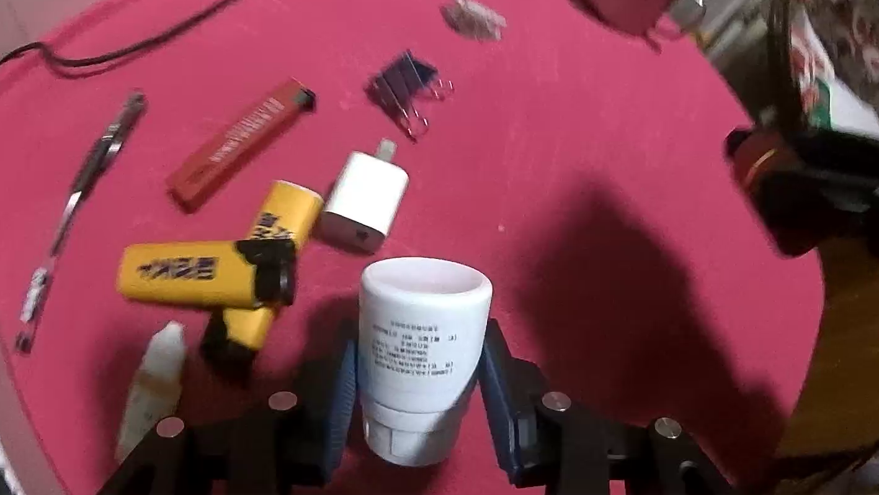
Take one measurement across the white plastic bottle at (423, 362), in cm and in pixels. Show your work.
Physical size ≈ 3.3 cm
Edges: (357, 357), (477, 367)
Size in pixels = √((477 − 357)² + (367 − 357)²) = 120 px
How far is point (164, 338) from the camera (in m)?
0.118
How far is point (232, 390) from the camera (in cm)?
13.0
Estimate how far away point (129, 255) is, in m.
0.124
